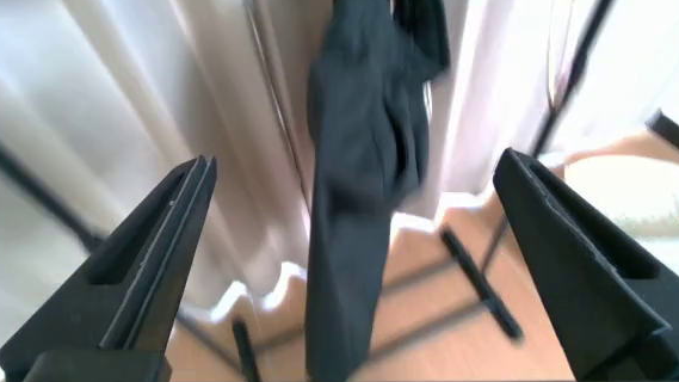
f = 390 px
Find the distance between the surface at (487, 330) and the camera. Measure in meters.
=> Maybe 1.198 m.
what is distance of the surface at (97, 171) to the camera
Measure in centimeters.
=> It's roughly 70.8 cm from the lens.
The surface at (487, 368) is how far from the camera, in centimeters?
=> It's about 113.0 cm away.
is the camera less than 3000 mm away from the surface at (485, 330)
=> Yes
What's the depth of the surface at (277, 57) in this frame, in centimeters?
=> Somewhere near 68.8 cm.
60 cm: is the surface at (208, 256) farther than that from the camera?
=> Yes
